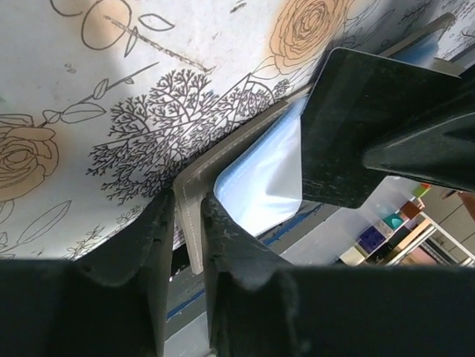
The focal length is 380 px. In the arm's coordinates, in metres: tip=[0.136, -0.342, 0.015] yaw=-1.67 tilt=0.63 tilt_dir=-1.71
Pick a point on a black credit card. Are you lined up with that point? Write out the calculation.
Black credit card: at (352, 120)
Going straight down, the gripper lands at: (185, 197)
Gap right in the picture ~ 0.080 m
Gap up in the picture ~ 0.007 m
Picture right, in the arm's axes = (cos(yaw), sin(yaw)) = (cos(-1.67), sin(-1.67)) = (-0.099, -0.995)
Picture up, in the arm's axes = (-sin(yaw), cos(yaw)) = (0.995, -0.099)
Move = gap right * picture right + gap up * picture up = 0.080 * (-0.099, -0.995) + 0.007 * (0.995, -0.099) = (-0.001, -0.080) m
Goal = tip + move = (0.136, -0.342) + (-0.001, -0.080) = (0.135, -0.422) m
Length of the move = sqrt((-0.001)**2 + (-0.080)**2) = 0.080 m
Lined up (within 0.02 m)? 0.080 >= 0.02, so no
